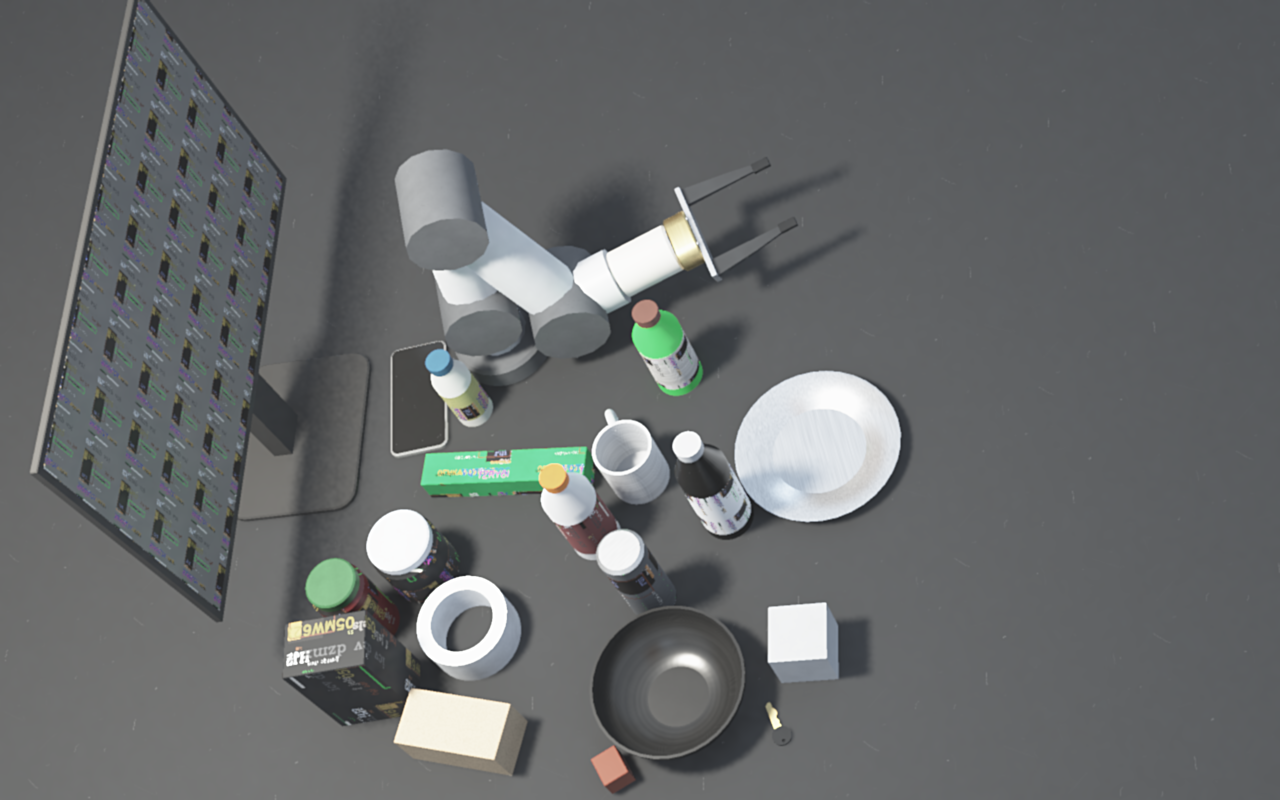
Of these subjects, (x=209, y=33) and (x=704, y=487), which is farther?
(x=209, y=33)

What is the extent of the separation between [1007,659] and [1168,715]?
0.558 ft

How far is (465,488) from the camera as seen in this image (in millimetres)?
2219

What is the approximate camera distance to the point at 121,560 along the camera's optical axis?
2.342 meters

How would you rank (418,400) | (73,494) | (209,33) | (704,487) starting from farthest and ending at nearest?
(209,33) > (418,400) > (704,487) > (73,494)

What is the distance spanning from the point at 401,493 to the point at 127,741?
0.431 meters

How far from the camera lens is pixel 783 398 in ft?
7.096

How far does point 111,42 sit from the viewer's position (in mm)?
2811

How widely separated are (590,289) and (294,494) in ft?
1.480

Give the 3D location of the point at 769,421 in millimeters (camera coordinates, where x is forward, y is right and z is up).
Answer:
(2157, 148, -25)

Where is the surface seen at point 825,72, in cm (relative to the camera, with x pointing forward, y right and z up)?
(239.1, 23.6, 41.6)

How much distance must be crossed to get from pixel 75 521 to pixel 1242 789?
56.61 inches

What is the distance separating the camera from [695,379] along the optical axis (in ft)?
7.255

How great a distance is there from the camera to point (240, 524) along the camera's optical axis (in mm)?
2316

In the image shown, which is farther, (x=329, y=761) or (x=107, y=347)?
(x=329, y=761)

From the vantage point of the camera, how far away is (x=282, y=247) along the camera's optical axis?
2515 millimetres

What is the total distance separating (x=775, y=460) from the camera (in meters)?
2.137

